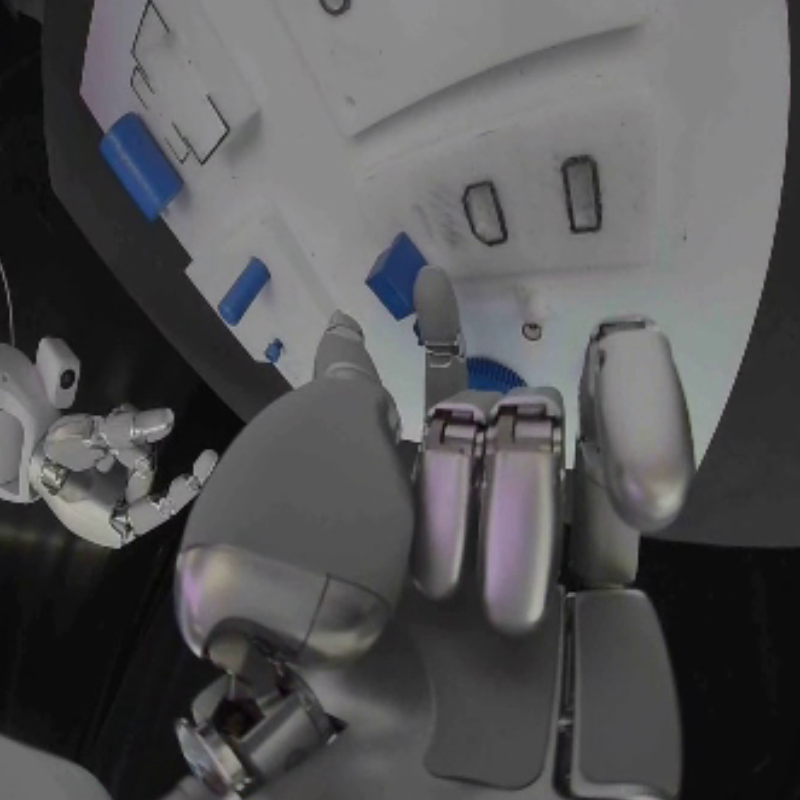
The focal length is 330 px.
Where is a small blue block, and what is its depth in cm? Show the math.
Location: (395, 274)
Edge pixels: (377, 297), (423, 258)
Size in the image = √((423 - 377)² + (297 - 258)²) = 60 px
Physical size ≈ 2.6 cm
Depth = focal length × physical size / size in the image = 330 × 2.6 / 60 = 14.3 cm
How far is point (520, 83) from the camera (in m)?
0.086
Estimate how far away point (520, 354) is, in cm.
16.7
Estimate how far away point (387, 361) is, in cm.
21.6
